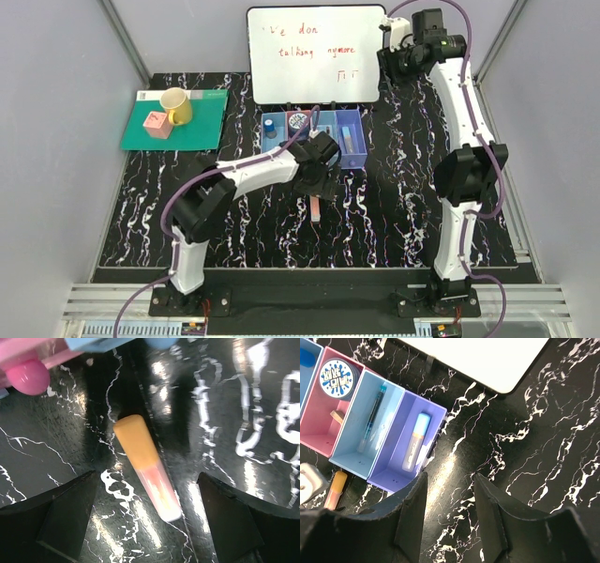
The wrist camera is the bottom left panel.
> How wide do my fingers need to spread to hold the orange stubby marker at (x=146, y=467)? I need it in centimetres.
2.3 centimetres.
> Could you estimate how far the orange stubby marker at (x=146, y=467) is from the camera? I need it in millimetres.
151 millimetres.
